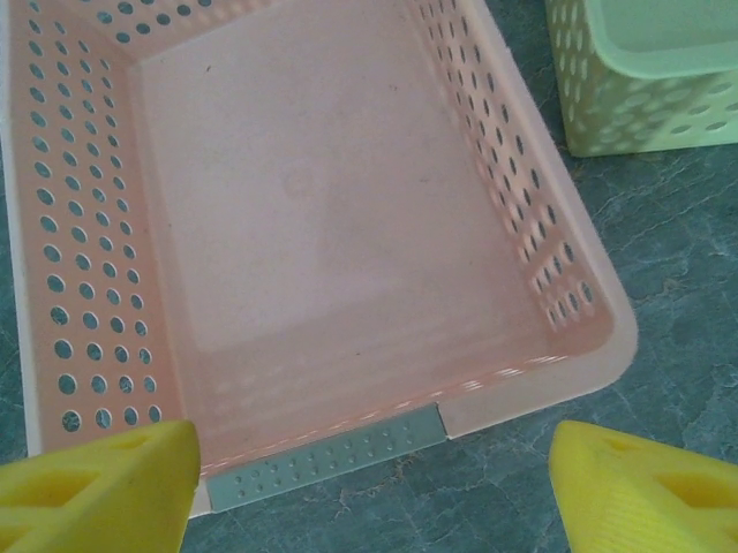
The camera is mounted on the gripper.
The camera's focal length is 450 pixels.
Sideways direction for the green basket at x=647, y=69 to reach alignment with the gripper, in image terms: left.
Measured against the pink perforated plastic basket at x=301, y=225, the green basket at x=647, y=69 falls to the right in the image.
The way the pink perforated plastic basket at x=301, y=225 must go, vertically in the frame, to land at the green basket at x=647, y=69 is up.
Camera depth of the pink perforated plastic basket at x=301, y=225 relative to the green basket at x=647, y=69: farther.
